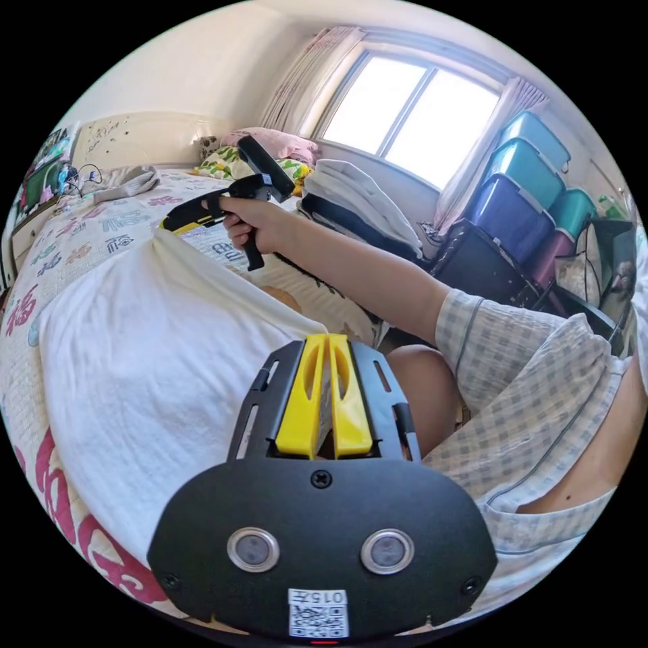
Find the depth of point [436, 241]. (Unit: inches) Leave out the unit.
45.0

How far is point [356, 366] from me, looking through this camera (inches)? Leave out the unit.
3.8

Estimate, in the real 3D scene, the distance from point [457, 285] to point [356, 366]. (Unit: inches) Leave out the unit.
43.7

How far does the camera sit from point [381, 206] (inches)? Leave out the unit.
14.2

Which has more distance from the camera: point [457, 285] or point [295, 291]?
point [457, 285]

Is point [454, 239] in excess of 20 in from the lens?
yes

